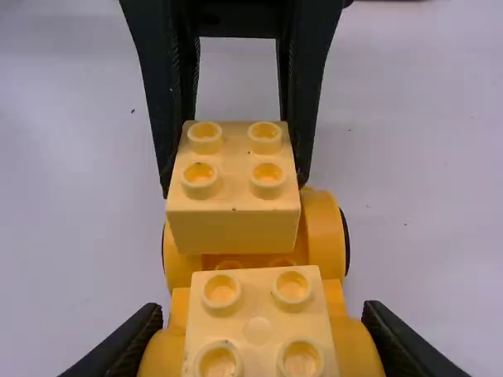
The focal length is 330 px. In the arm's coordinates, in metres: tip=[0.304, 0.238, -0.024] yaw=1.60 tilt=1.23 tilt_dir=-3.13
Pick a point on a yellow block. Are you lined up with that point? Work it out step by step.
Yellow block: at (233, 203)
Spot straight below the gripper: (268, 321)
Gap right in the picture ≈ -0.010 m
Gap up in the picture ≈ 0.014 m
Picture right, in the arm's axes = (cos(yaw), sin(yaw)) = (cos(1.60), sin(1.60)) = (-0.029, 1.000)
Picture up, in the arm's axes = (-sin(yaw), cos(yaw)) = (-1.000, -0.029)
Move = gap right × picture right + gap up × picture up = -0.010 × (-0.029, 1.000) + 0.014 × (-1.000, -0.029) = (-0.014, -0.010) m
New position = tip + move = (0.304, 0.238) + (-0.014, -0.010) = (0.290, 0.228) m
Distance to move = √((-0.014)² + (-0.010)²) = 0.017 m
Lined up (within 0.02 m)? 0.017 < 0.02, so yes
